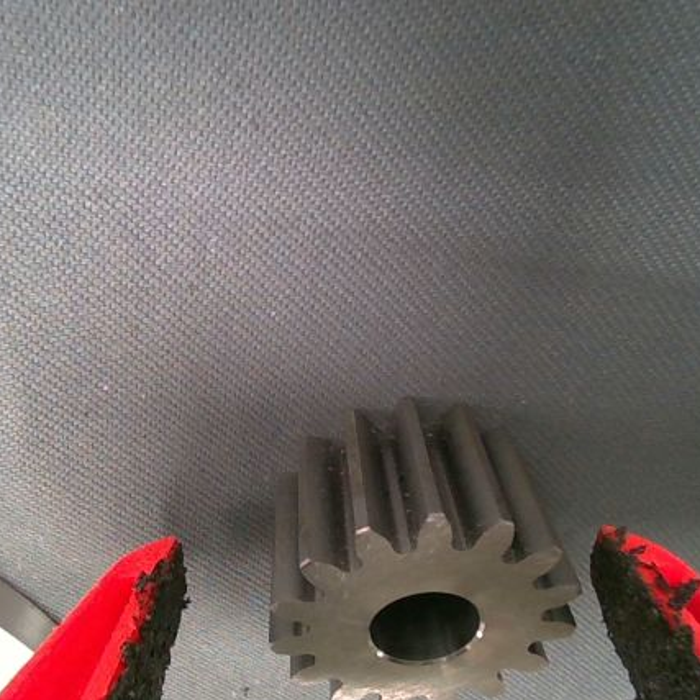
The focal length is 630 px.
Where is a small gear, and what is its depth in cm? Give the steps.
Location: (417, 590)
Edge pixels: (276, 548), (569, 564)
Size in pixels = √((569 − 276)² + (564 − 548)²) = 293 px
Real size ≈ 3.9 cm
Distance = focal length × real size / size in pixels = 630 × 3.9 / 293 = 8.4 cm
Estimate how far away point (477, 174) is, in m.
0.079
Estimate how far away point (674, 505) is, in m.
0.112
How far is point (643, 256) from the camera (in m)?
0.086
